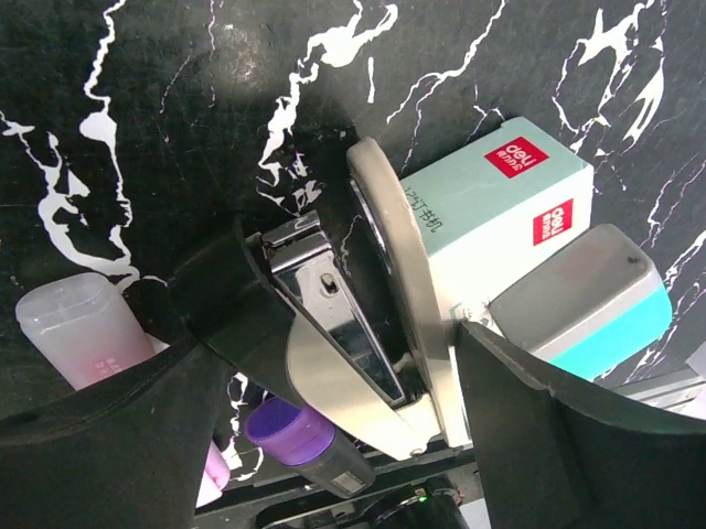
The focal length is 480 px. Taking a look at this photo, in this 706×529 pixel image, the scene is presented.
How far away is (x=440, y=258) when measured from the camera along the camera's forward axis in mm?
123

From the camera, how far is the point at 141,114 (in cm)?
10.4

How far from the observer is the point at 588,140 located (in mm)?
165

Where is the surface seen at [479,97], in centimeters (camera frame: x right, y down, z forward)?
(3.6, -4.7, 13.5)

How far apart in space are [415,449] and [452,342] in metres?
0.07

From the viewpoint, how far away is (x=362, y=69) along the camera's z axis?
11.7cm

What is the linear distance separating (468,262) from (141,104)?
8.7cm

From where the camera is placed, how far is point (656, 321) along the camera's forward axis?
139 mm

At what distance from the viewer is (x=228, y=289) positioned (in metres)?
0.12

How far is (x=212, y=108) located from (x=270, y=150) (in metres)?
0.02

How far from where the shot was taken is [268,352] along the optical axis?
126mm

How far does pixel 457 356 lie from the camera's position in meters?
0.14

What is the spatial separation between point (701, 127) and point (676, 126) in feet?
0.05

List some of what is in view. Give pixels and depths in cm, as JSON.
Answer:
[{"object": "pale green box", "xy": [481, 204], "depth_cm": 12.6}, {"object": "stapler", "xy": [407, 265], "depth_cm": 11.6}, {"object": "purple-capped stick", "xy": [293, 430], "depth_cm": 17.8}, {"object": "grey-and-teal block", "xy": [586, 298], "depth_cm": 12.9}, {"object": "pink tube", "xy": [84, 331], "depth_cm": 11.7}]

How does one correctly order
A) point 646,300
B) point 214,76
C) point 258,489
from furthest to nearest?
point 258,489 > point 646,300 > point 214,76

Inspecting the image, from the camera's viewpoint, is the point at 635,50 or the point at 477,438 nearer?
the point at 477,438

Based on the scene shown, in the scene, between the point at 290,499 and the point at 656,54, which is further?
the point at 290,499

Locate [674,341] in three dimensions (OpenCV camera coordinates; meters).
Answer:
(0.221, 0.053, 0.328)
